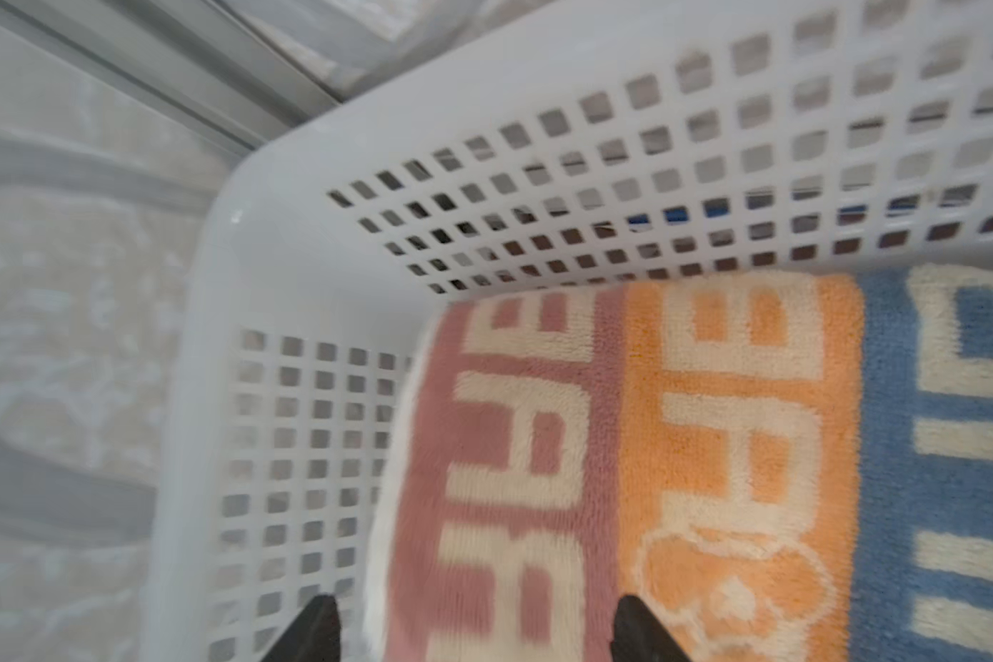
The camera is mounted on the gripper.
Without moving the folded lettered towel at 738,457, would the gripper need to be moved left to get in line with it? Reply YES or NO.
NO
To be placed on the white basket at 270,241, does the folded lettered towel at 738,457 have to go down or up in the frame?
Up
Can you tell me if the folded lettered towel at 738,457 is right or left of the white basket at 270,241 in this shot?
Right
